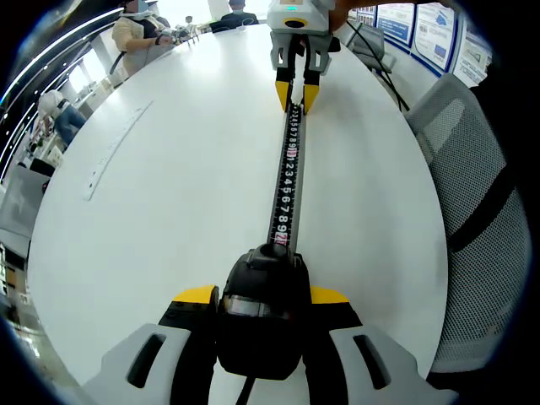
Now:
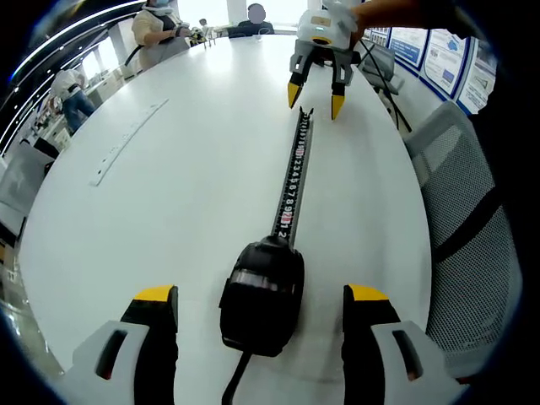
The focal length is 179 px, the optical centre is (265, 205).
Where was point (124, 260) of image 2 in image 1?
[122, 276]
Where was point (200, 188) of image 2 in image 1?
[190, 193]
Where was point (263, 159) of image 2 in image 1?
[255, 154]
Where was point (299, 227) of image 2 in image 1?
[301, 228]
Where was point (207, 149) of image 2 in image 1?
[195, 150]
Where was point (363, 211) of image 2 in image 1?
[368, 202]
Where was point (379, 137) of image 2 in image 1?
[377, 119]
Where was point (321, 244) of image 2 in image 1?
[325, 243]
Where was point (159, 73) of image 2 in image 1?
[144, 77]
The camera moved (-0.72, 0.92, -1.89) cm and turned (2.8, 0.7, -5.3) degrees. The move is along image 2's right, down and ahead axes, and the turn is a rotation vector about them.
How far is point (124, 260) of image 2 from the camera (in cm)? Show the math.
In image 1: (122, 276)
Lens distortion: too large to triangulate
Depth by eye ≈ 17.3 cm
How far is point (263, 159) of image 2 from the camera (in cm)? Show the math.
In image 1: (255, 154)
Lens distortion: small
Corrected for the turn = (255, 154) rotated by (-2.8, -0.7, 5.3) degrees = (257, 163)
Shift in x = 257 - 263 = -6 px, too small to triangulate
Depth by eye ≈ 24.6 cm
